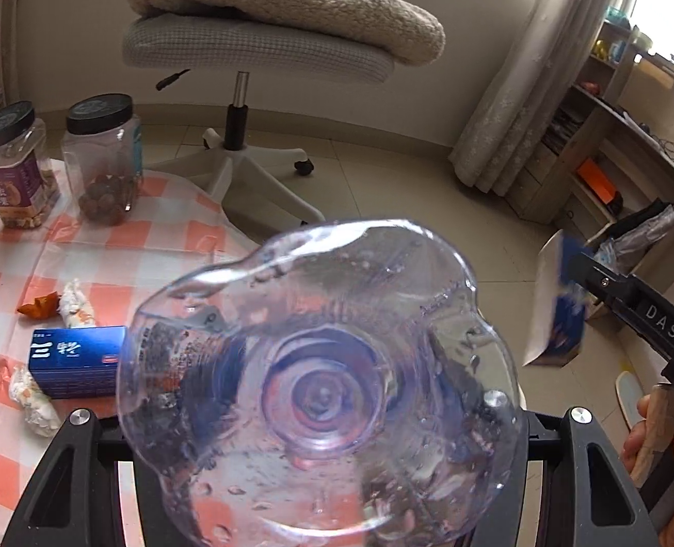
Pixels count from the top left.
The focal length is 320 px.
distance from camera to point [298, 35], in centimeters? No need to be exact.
approximately 36 cm
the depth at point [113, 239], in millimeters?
approximately 337 mm
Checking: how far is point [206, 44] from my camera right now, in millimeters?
approximately 306 mm
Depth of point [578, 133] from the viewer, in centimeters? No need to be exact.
approximately 99 cm
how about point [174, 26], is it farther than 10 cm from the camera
yes
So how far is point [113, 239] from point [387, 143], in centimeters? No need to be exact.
approximately 124 cm
